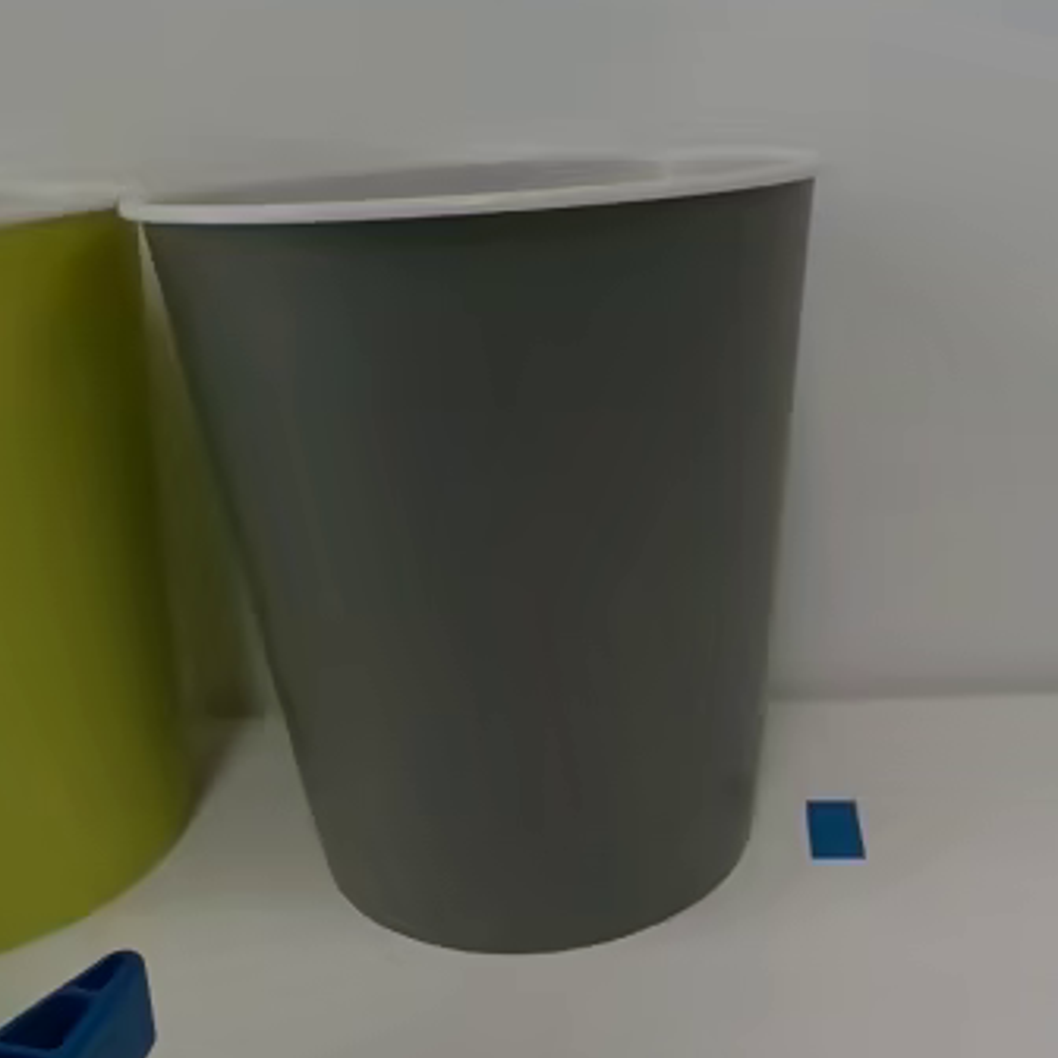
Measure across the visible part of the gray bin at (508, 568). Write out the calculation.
Physical size ≈ 28.3 cm
Opposite edges: (467, 164), (545, 951)
Size in the image = √((545 − 467)² + (951 − 164)²) = 791 px
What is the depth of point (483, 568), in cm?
32.9
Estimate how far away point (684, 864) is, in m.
0.400
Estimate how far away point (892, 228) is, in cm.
46.5
